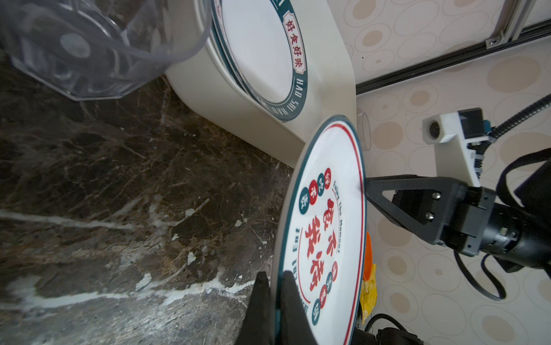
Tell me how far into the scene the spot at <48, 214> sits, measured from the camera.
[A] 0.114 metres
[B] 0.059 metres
[A] 0.114 metres

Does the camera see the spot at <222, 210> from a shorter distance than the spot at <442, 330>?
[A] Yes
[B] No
[A] Yes

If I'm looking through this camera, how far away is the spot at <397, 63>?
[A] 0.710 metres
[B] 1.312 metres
[A] 0.710 metres

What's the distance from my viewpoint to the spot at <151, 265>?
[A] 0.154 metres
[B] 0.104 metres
[A] 0.154 metres

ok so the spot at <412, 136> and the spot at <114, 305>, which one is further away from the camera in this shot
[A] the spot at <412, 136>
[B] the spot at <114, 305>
[A] the spot at <412, 136>

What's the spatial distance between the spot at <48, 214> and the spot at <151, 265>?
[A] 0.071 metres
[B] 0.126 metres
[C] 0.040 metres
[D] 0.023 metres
[A] 0.071 metres

